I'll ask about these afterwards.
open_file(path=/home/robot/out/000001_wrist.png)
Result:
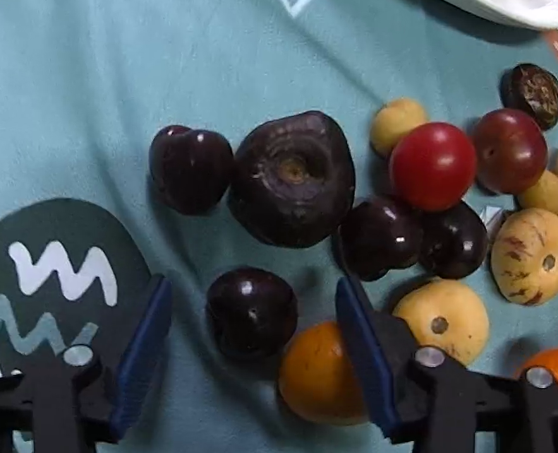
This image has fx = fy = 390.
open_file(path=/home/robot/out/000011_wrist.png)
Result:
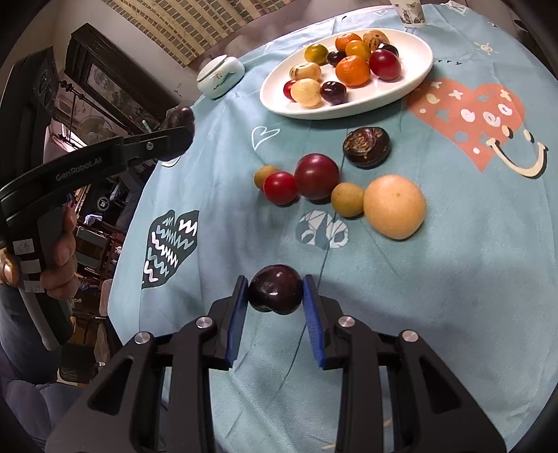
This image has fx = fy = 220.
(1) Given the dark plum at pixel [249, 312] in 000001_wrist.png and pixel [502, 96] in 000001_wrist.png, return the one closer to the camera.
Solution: the dark plum at pixel [249, 312] in 000001_wrist.png
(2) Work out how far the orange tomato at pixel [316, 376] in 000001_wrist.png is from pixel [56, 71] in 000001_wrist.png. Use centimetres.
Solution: 14.7cm
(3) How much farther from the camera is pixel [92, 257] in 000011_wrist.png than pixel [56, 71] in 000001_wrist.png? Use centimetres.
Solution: 197.4cm
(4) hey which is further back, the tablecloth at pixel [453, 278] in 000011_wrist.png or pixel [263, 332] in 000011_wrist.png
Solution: pixel [263, 332] in 000011_wrist.png
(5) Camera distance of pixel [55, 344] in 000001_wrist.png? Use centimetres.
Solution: 11.7cm
